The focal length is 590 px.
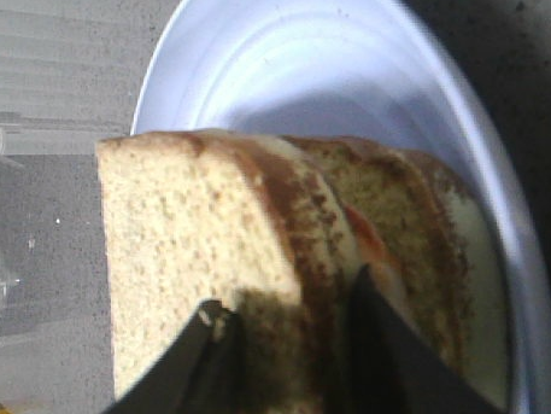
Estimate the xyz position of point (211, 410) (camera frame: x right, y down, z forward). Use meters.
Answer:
(-0.009, 0.030, 0.089)

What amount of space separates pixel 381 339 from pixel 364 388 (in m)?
0.012

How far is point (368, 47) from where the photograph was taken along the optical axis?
161 mm

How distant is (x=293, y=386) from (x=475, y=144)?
0.056 metres

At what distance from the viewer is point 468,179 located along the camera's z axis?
0.458 ft

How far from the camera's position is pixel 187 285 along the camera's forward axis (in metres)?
0.129

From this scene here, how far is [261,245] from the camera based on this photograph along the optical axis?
10.5 centimetres

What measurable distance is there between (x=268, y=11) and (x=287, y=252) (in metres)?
0.113

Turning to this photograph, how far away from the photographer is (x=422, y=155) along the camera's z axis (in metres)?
0.141

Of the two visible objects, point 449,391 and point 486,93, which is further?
point 486,93

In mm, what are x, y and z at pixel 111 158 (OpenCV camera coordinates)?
(-43, -13, 156)

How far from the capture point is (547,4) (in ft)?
0.412

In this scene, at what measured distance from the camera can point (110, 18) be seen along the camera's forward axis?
0.371m

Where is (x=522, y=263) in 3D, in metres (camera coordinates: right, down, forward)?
(0.045, 0.010, 0.110)

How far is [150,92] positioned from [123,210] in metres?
0.106

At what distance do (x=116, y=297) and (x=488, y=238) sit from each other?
0.100 metres

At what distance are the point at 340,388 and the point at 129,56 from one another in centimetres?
28.6

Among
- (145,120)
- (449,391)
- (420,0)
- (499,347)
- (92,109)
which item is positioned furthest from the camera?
(92,109)

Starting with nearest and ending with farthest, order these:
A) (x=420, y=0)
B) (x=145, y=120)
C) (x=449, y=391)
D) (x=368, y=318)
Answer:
(x=449, y=391) < (x=368, y=318) < (x=420, y=0) < (x=145, y=120)

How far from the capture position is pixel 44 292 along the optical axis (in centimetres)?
55.4

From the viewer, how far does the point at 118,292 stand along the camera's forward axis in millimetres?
166

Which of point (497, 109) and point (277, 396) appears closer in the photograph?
point (277, 396)

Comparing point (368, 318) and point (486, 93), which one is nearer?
point (368, 318)
